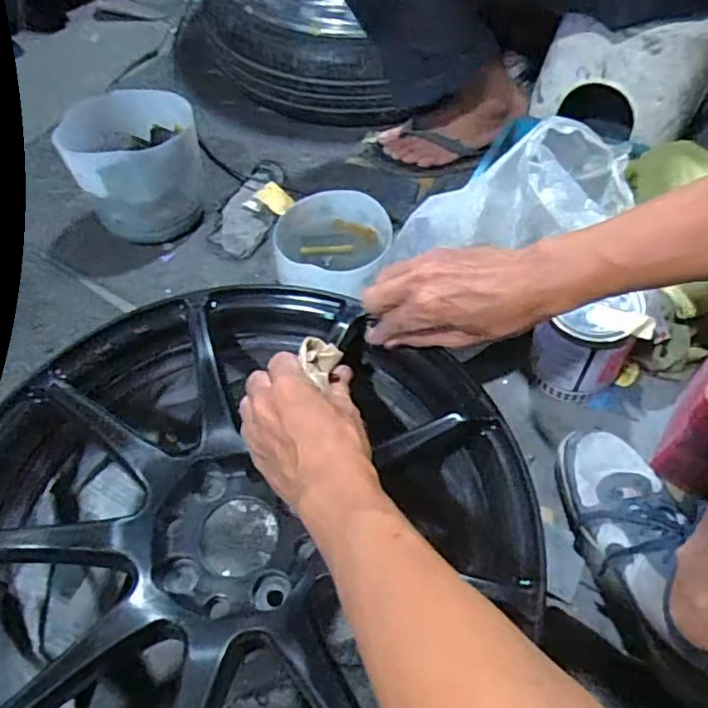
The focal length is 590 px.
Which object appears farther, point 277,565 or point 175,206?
point 175,206

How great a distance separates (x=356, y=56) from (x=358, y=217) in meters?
0.270

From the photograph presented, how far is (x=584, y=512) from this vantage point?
1.968 ft

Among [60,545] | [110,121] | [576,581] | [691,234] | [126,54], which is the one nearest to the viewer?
[691,234]

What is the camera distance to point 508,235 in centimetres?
68.6

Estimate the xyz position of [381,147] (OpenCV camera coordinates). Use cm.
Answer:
(4.4, -33.1, 94.2)

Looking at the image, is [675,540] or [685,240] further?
[675,540]

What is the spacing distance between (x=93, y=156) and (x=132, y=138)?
0.119 metres

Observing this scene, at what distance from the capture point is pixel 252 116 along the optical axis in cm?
97.9

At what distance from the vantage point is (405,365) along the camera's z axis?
51.3 cm

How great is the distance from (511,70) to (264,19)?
47.5 cm

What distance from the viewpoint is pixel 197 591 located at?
0.423m

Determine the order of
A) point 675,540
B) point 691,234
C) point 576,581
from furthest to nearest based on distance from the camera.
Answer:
point 576,581
point 675,540
point 691,234

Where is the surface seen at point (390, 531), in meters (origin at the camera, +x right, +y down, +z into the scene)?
(0.018, 0.090, 0.299)

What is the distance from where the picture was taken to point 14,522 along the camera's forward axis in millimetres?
467

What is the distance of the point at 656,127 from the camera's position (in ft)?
2.878

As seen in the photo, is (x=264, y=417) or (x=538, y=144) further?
(x=538, y=144)

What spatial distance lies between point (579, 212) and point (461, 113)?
1.098 feet

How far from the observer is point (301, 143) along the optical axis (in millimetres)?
956

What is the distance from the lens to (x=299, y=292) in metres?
0.537

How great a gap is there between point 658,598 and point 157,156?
0.699 meters

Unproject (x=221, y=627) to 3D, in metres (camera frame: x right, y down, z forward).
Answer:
(-0.090, 0.187, 0.402)

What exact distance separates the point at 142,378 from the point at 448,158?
61.0 centimetres
